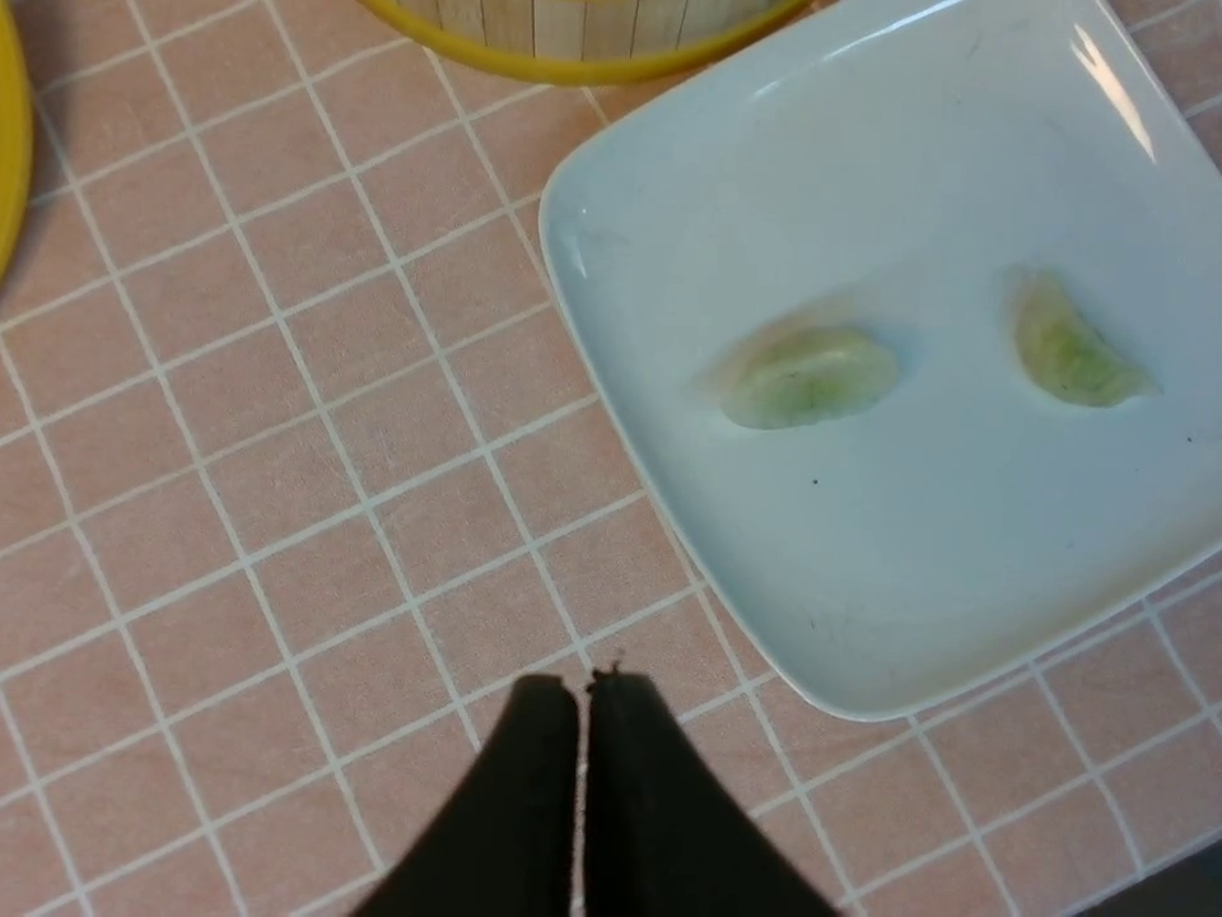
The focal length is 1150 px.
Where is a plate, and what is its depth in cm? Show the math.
Position in the image: (926, 148)
Edges: (657, 499), (1206, 156)
Span in the image = sqrt((1206 - 657)**2 + (499 - 156)**2) = 647 px
Real span ~ 23.9 cm
Depth = focal length * real span / span in the image = 1150 * 23.9 / 647 = 42.5 cm
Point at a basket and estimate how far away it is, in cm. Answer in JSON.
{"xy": [574, 42], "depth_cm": 40.9}
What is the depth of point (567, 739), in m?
0.099
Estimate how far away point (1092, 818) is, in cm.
40.8
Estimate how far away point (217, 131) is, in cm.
43.5
